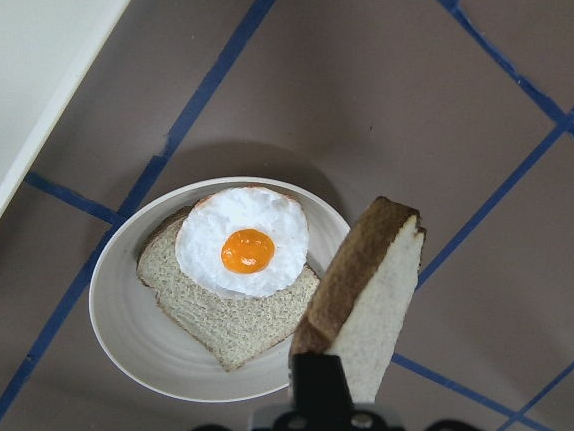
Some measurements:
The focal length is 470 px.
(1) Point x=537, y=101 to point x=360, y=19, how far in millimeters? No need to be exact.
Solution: 154 millimetres
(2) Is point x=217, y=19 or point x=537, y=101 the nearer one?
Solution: point x=217, y=19
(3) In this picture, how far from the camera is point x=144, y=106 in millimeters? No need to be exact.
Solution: 288 millimetres
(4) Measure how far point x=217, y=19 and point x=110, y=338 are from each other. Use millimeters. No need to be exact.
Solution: 230 millimetres
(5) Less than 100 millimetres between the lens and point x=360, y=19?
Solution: nope
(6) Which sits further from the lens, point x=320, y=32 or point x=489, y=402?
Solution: point x=489, y=402
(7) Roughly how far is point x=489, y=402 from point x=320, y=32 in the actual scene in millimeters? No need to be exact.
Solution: 427 millimetres
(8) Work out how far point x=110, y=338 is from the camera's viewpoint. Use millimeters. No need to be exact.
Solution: 333 millimetres
